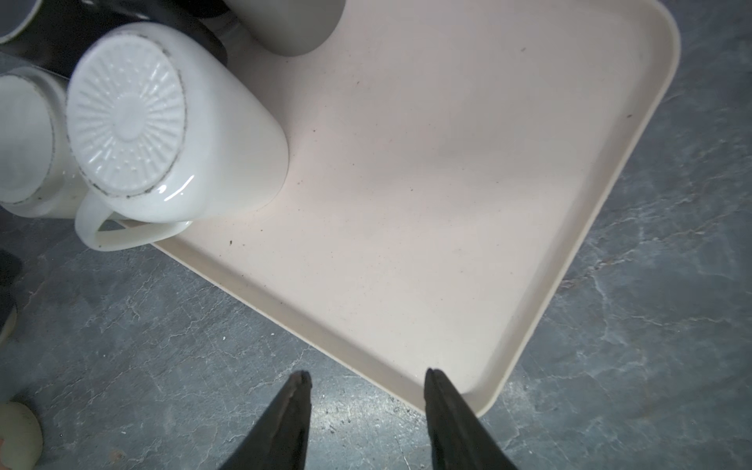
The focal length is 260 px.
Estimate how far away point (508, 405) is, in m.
0.18
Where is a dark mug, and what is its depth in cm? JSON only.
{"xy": [69, 28], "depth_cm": 13.4}
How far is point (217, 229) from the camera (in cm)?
21.9
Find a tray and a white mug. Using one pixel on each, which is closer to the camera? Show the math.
Tray: at (463, 118), depth ≈ 17.6 cm
White mug: at (178, 144), depth ≈ 12.0 cm
Depths: 12.0 < 17.6
Closer to the camera: white mug
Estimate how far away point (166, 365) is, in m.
0.24
